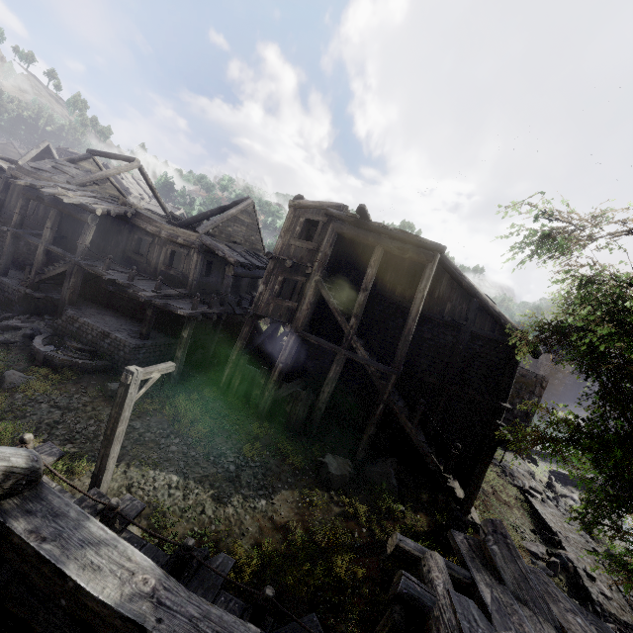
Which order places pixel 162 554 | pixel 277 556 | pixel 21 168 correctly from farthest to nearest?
pixel 21 168 → pixel 277 556 → pixel 162 554

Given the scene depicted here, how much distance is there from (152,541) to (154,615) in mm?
7720

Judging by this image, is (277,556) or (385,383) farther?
(385,383)

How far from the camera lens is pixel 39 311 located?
16.5m

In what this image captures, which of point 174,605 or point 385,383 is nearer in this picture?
point 174,605

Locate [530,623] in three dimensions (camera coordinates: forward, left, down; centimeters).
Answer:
(376, -255, 365)

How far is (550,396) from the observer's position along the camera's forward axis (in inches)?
2340

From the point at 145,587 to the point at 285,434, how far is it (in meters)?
11.7

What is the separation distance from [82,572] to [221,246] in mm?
15543

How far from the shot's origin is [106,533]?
265 cm

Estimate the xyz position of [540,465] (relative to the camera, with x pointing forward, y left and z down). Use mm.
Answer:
(26234, -18569, 12338)

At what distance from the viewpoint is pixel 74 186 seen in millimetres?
18406

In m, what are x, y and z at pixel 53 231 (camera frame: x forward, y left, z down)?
(16.31, 13.53, -4.36)

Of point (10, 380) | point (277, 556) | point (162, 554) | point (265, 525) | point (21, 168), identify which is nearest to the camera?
point (162, 554)

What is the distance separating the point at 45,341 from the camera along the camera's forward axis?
14.3 meters

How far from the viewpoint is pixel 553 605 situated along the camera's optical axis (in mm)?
4219

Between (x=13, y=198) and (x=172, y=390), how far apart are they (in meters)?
17.2

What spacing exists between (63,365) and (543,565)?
21.2m

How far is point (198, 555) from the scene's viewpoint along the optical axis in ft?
19.3

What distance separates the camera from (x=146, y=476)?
997cm

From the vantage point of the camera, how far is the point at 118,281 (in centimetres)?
1459

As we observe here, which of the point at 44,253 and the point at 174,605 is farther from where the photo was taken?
the point at 44,253

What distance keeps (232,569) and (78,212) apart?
1687 cm
